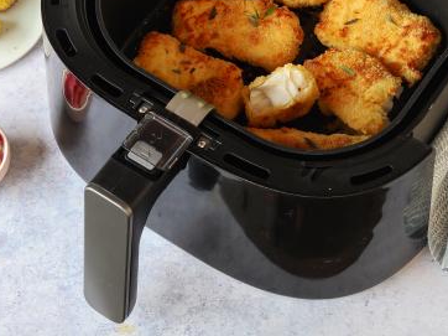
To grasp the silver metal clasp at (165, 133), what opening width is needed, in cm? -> 3.3 centimeters.
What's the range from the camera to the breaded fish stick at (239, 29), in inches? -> 39.4 inches.
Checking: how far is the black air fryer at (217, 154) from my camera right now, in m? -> 0.839 meters.
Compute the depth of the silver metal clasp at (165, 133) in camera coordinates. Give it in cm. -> 83.3 centimeters.
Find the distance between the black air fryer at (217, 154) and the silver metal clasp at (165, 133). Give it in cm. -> 3.5 centimeters.
